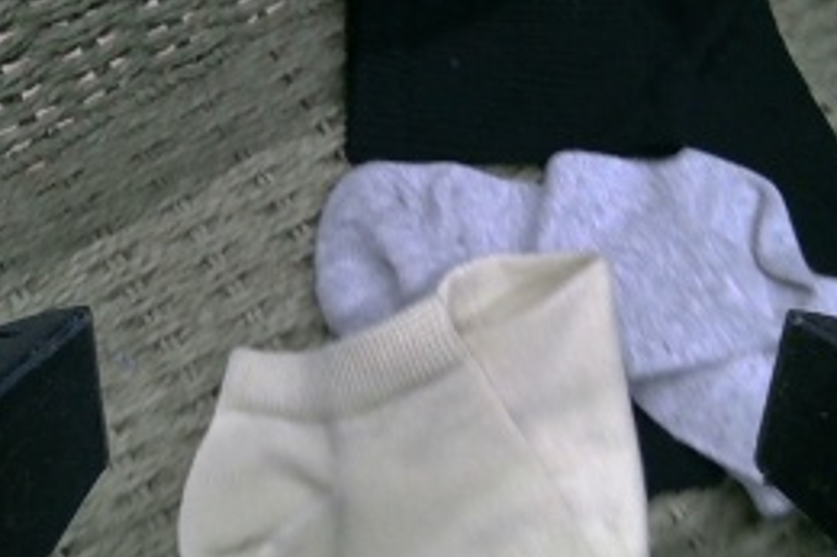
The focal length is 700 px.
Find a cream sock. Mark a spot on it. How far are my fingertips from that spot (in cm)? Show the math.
Where the fingertips would meet: at (445, 347), depth ≈ 11.2 cm
Cream sock: at (423, 442), depth ≈ 16.5 cm
Forward = object depth − fingertip depth = 16.5 − 11.2 = 5.3 cm
Right of the fingertips ≈ 0.0 cm
Down from the fingertips ≈ 2.3 cm
Distance = √(forward² + right² + down²) = √(5.3² + 0.0² + 2.3²) = 5.8 cm
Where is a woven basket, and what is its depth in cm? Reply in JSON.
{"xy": [20, 130], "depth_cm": 20.6}
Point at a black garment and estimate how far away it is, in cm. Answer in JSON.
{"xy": [622, 59], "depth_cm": 22.7}
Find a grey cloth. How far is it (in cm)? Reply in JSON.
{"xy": [680, 214], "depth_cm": 20.4}
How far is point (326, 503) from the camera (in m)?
0.177
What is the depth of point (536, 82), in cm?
22.5
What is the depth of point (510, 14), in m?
0.231
